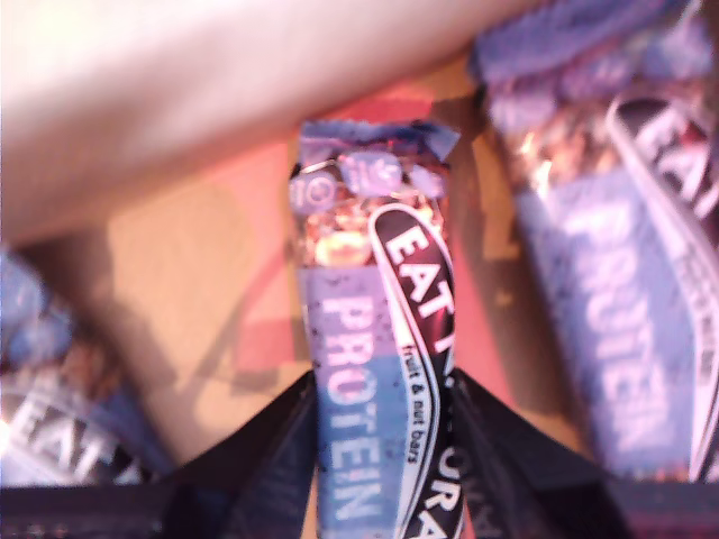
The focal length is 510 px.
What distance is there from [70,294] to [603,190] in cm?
13.0

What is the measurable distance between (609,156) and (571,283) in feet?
0.09

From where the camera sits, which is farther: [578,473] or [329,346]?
[329,346]

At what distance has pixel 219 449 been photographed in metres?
0.09

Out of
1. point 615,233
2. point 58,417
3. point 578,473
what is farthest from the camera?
point 58,417

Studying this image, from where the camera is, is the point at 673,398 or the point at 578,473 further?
the point at 673,398

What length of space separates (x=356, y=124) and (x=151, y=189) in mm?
56

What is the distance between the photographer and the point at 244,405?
14.1 cm

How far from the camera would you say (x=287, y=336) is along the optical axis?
5.46 inches

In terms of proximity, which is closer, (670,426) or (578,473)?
(578,473)

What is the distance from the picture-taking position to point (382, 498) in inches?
4.34

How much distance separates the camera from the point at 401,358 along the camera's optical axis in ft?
0.37

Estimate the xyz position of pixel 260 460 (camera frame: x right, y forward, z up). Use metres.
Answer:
(-0.018, 0.087, -0.032)

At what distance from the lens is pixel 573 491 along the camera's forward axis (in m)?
0.07

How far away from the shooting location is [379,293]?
0.11 metres

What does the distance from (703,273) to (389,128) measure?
0.232 feet

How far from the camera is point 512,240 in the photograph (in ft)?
0.46

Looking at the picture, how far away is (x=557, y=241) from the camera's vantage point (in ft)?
0.34

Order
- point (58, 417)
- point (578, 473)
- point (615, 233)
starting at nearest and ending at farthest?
point (578, 473), point (615, 233), point (58, 417)

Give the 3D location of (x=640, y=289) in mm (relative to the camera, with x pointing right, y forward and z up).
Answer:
(55, 103, -3)

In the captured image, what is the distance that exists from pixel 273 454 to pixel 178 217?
0.07 m

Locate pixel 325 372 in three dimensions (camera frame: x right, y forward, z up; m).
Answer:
(-0.009, 0.113, -0.022)

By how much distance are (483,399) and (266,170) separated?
0.256 feet
